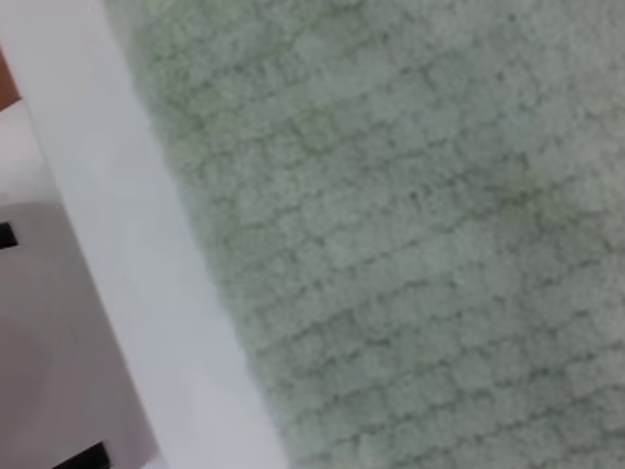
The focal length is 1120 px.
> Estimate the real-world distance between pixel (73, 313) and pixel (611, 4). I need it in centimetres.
50.0cm
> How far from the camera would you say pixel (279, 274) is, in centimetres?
26.1cm
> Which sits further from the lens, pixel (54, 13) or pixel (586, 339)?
Pixel (54, 13)
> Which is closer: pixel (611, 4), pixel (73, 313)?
Pixel (611, 4)
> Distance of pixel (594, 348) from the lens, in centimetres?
23.9cm
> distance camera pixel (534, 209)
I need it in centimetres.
24.0cm
